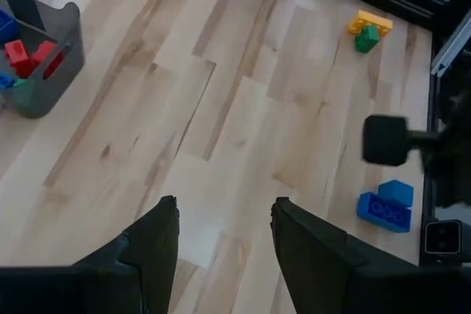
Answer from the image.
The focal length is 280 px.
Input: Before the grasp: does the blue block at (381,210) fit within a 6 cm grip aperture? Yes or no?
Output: yes
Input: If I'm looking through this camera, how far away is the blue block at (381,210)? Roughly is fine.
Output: 38 cm, roughly.
